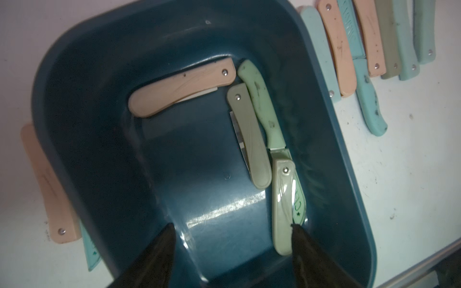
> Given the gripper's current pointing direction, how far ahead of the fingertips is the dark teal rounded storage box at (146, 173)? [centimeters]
5.7
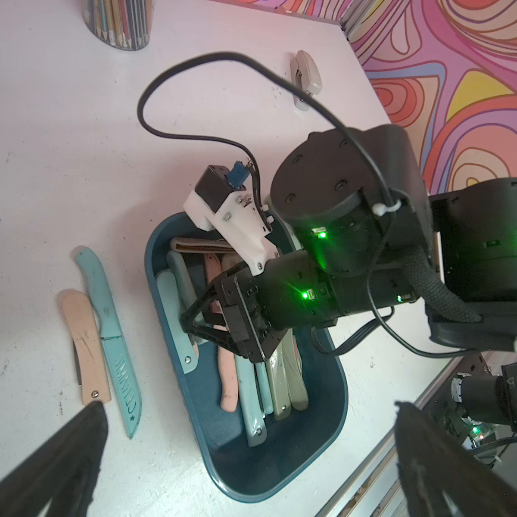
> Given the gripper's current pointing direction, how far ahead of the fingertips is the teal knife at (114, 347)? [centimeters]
13.8
